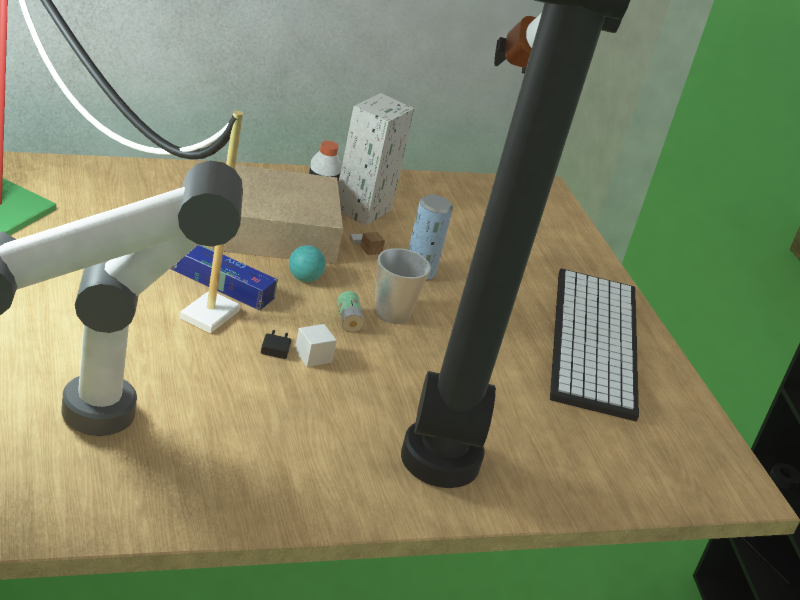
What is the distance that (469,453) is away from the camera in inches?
65.87

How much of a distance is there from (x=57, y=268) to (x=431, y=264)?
735 mm

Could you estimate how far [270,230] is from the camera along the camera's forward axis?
2.00m

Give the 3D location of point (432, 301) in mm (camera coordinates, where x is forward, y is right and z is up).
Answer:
(2017, 51, -2)

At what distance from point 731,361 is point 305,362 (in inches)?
90.30

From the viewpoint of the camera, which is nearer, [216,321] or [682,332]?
[216,321]

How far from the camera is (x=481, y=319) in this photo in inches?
59.73

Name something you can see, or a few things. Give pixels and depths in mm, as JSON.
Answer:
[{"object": "can", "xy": [431, 229], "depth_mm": 2002}]

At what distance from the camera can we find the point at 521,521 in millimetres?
1637

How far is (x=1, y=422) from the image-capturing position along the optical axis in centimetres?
159.8

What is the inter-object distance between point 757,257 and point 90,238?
3.33 metres

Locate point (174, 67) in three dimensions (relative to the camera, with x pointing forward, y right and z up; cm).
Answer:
(227.5, -40.0, 41.2)

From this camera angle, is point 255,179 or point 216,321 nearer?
point 216,321

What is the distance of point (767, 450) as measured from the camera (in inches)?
109.93

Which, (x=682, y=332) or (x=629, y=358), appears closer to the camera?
(x=629, y=358)

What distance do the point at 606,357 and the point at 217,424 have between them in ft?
2.05

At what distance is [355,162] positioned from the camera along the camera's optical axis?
2126mm

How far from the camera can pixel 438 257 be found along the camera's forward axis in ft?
6.71
